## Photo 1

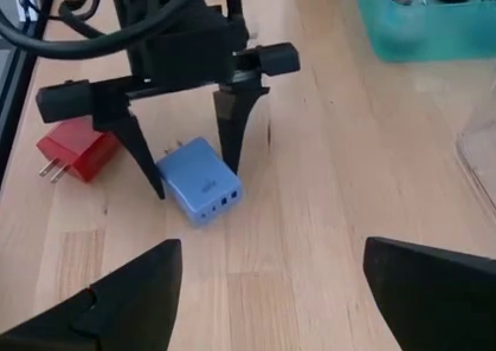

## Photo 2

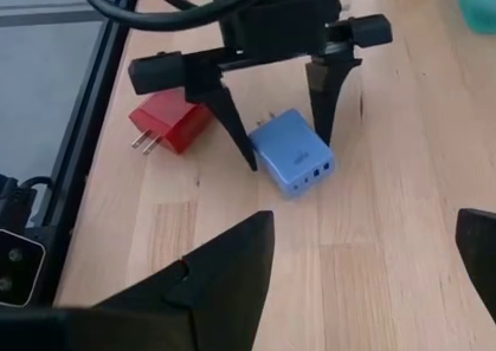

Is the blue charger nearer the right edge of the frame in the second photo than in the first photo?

yes

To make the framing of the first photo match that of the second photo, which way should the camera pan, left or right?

left

